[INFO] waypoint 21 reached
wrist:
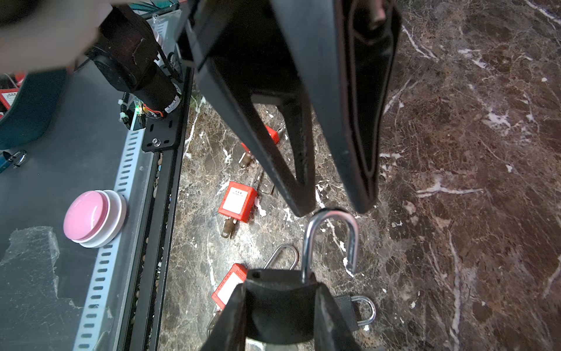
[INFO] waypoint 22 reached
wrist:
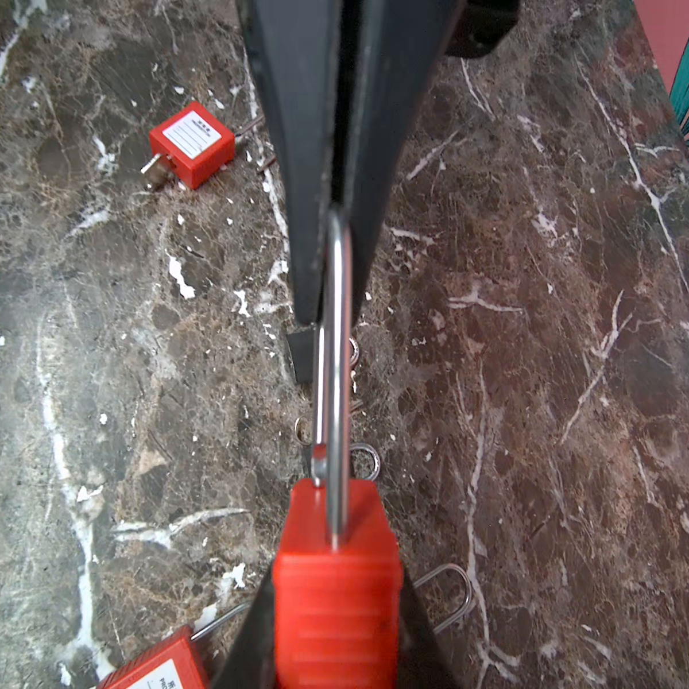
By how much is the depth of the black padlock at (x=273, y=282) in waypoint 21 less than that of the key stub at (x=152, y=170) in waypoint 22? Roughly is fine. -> 7 inches.
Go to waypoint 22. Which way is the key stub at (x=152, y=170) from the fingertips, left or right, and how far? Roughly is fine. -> Left: 5 inches.
